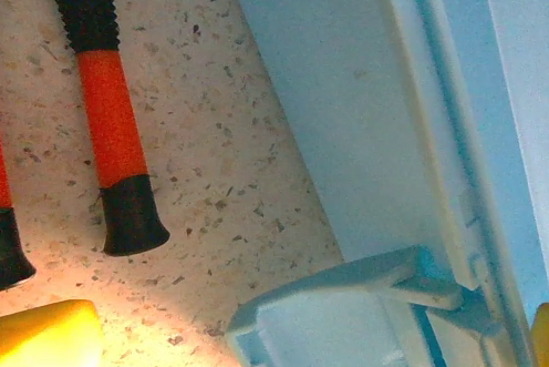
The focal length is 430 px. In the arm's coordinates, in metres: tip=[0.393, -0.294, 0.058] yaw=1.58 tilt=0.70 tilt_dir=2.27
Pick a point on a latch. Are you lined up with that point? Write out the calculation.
Latch: at (340, 346)
Where the gripper would land if lowered vertically: (275, 302)
Offset right in the picture ~ 0.017 m
Offset up in the picture ~ -0.014 m
Picture right, in the arm's axes = (cos(yaw), sin(yaw)) = (cos(1.58), sin(1.58)) = (-0.009, 1.000)
Picture up, in the arm's axes = (-sin(yaw), cos(yaw)) = (-1.000, -0.009)
Move = offset right * picture right + offset up * picture up = 0.017 * (-0.009, 1.000) + (-0.014) * (-1.000, -0.009) = (0.014, 0.017) m
Goal = tip + move = (0.393, -0.294) + (0.014, 0.017) = (0.407, -0.277) m
Distance to move = sqrt(0.014**2 + 0.017**2) = 0.022 m
Lined up (within 0.02 m)? 0.022 >= 0.02, so no
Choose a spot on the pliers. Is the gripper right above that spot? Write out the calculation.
Pliers: at (107, 102)
Where the gripper would land if lowered vertically: (275, 302)
Offset right in the picture ~ -0.036 m
Offset up in the picture ~ 0.049 m
Picture right, in the arm's axes = (cos(yaw), sin(yaw)) = (cos(1.58), sin(1.58)) = (-0.009, 1.000)
Picture up, in the arm's axes = (-sin(yaw), cos(yaw)) = (-1.000, -0.009)
Move = offset right * picture right + offset up * picture up = -0.036 * (-0.009, 1.000) + 0.049 * (-1.000, -0.009) = (-0.049, -0.036) m
Goal = tip + move = (0.393, -0.294) + (-0.049, -0.036) = (0.344, -0.330) m
Distance to move = sqrt((-0.049)**2 + (-0.036)**2) = 0.061 m
Lined up (within 0.02 m)? 0.061 >= 0.02, so no
